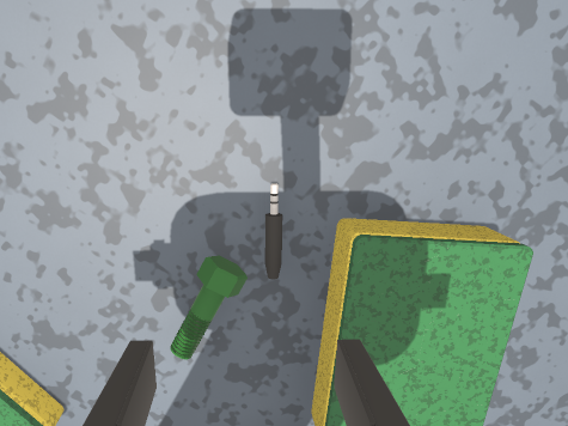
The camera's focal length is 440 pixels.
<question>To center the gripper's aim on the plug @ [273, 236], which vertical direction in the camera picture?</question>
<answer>Up.</answer>
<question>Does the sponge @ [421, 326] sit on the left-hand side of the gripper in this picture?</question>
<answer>Nope.</answer>
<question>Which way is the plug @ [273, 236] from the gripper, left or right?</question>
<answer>Right.</answer>
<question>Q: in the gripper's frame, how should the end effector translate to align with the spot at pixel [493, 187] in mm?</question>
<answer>Right 113 mm / up 35 mm.</answer>
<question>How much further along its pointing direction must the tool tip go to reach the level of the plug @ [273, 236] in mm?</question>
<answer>79 mm.</answer>
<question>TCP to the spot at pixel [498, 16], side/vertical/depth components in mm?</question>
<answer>Right 102 mm / up 104 mm / forward 90 mm.</answer>
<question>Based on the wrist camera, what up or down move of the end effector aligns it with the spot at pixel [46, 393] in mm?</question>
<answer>Down 71 mm.</answer>
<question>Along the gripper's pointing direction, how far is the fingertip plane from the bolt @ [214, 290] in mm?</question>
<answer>67 mm.</answer>
